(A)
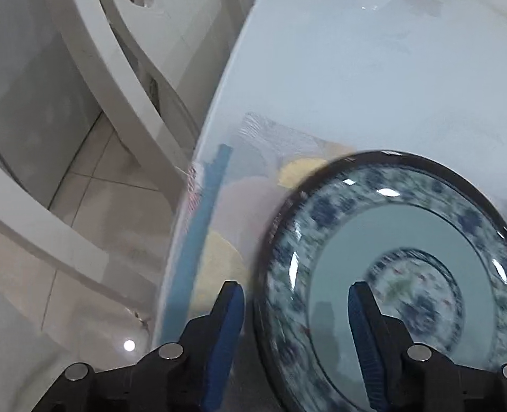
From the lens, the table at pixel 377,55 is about 28 cm away.
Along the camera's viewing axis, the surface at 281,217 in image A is 15 cm out.
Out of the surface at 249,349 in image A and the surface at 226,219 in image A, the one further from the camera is the surface at 226,219 in image A.
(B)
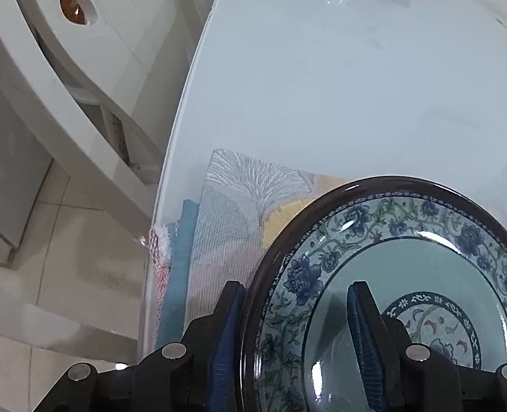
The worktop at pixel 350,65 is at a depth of 25 cm.
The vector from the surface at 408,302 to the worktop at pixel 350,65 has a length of 20 cm.
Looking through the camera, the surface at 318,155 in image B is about 19 cm away.
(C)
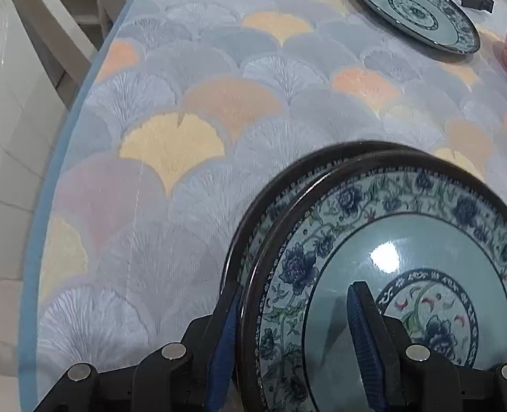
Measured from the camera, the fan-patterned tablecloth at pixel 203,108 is 19 cm away.
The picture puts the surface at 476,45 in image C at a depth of 27 cm.
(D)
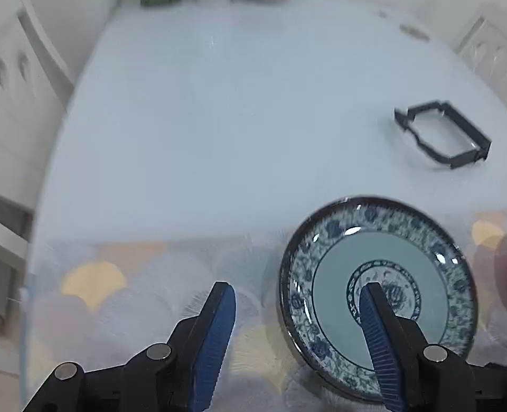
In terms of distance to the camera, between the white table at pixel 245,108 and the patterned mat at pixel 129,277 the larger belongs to the white table.
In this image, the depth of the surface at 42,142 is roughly 42 cm.
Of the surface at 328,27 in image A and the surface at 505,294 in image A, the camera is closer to the surface at 505,294 in image A.
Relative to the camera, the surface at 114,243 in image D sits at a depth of 26 cm.
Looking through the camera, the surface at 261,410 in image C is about 9 cm away.
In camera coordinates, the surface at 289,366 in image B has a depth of 11 cm.
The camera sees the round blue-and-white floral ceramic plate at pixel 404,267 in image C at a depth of 13 cm.
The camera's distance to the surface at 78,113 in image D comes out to 36 cm.
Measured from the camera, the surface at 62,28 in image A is 18 cm away.
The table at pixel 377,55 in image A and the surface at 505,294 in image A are 25 cm apart.
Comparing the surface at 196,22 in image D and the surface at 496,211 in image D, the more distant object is the surface at 196,22 in image D.
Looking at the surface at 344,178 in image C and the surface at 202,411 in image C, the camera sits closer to the surface at 202,411 in image C.
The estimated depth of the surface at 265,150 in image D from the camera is 34 cm.
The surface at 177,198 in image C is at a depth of 16 cm.
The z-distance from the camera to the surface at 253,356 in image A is 13 cm.
